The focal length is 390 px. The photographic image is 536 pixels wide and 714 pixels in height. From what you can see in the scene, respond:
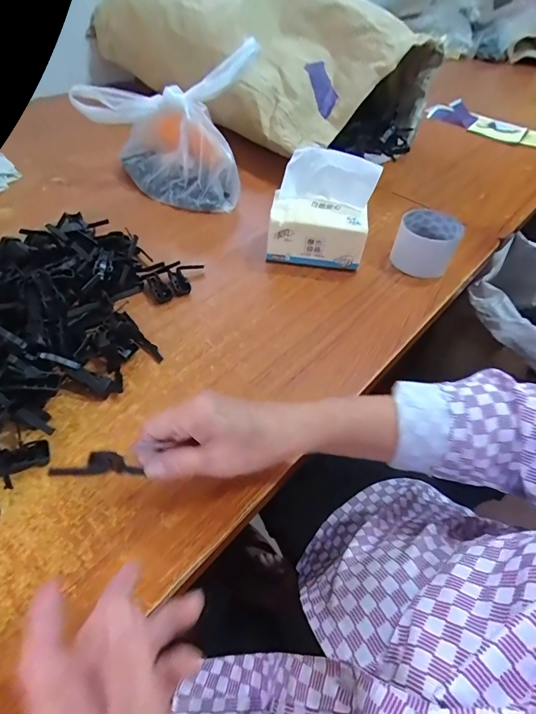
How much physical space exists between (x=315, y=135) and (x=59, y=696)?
31.40 inches

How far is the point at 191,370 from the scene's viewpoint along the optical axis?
1.410 feet

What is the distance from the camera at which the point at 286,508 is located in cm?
59.3

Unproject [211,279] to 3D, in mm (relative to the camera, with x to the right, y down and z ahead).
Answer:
(-77, -105, 534)

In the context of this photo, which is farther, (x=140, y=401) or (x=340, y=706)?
(x=140, y=401)

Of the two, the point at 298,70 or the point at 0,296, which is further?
the point at 298,70

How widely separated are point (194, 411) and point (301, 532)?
1.252 feet

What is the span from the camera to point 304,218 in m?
0.516

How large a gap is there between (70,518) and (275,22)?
873 millimetres

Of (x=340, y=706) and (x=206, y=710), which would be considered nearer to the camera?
(x=340, y=706)

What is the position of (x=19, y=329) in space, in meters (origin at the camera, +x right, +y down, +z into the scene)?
(-0.253, -0.028, 0.401)

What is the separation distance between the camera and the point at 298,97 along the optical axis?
688mm

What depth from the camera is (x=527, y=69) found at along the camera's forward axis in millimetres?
1345

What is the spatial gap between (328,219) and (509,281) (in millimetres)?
507

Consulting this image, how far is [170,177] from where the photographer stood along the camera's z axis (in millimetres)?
636

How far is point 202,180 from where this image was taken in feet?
2.020

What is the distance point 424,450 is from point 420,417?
0.028 metres

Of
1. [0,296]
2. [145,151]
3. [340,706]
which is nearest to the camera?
[340,706]

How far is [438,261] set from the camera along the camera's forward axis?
1.796ft

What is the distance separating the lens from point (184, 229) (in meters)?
0.598

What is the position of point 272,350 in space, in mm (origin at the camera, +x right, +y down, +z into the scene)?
(5, -8, 458)

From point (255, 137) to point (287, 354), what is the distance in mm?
508

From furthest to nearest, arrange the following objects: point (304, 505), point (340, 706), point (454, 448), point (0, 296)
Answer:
point (304, 505) > point (0, 296) > point (454, 448) > point (340, 706)
